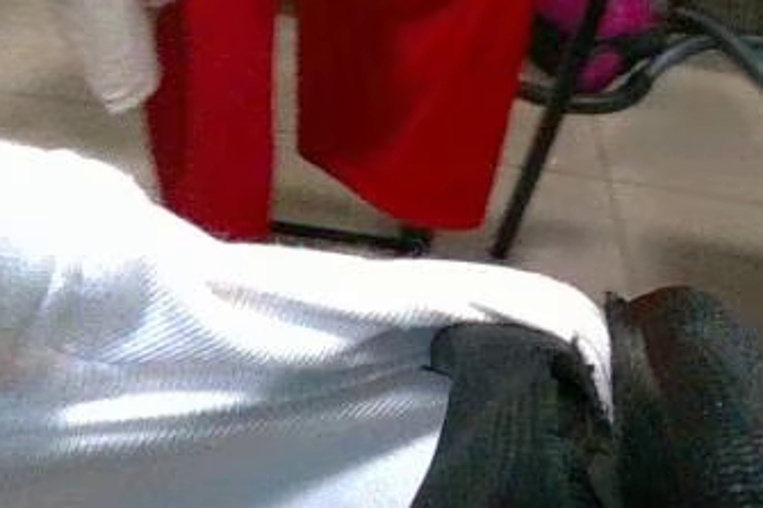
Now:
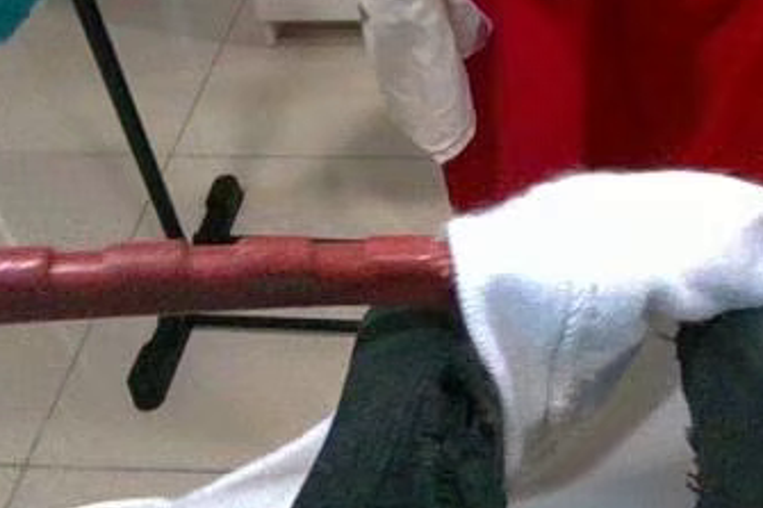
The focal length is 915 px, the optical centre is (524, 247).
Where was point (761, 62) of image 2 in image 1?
[464, 54]
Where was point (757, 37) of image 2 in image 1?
[461, 28]
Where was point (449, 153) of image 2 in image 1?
[122, 106]
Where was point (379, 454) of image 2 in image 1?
on the gripper
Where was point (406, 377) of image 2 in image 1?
on the gripper
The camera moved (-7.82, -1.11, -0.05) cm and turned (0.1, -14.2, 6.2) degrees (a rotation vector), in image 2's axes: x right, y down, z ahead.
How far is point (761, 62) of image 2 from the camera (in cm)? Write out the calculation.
Same point in image 1: (464, 54)
Lens distortion: small
Corrected for the turn = (464, 54) rotated by (-0.1, 14.2, -6.2) degrees = (671, 49)
Parallax in x = 671 - 761 = -90 px
Pixels from centre = 671 - 524 = 147 px
Depth = (focal length × move right - pixels from centre × move ahead) / parallax = (915 × (-7.82) - 147 × (-0.05)) / (-90) = (-7155.3 - (-7.35)) / (-90) = -7147.95 / (-90) = 79.4 cm
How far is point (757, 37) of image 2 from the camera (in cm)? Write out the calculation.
Same point in image 1: (461, 28)
Lens distortion: small
Corrected for the turn = (461, 28) rotated by (-0.1, 14.2, -6.2) degrees = (665, 23)
Parallax in x = 665 - 757 = -92 px
Pixels from centre = 665 - 524 = 141 px
Depth = (focal length × move right - pixels from centre × move ahead) / parallax = (915 × (-7.82) - 141 × (-0.05)) / (-92) = (-7155.3 - (-7.05)) / (-92) = -7148.25 / (-92) = 77.7 cm
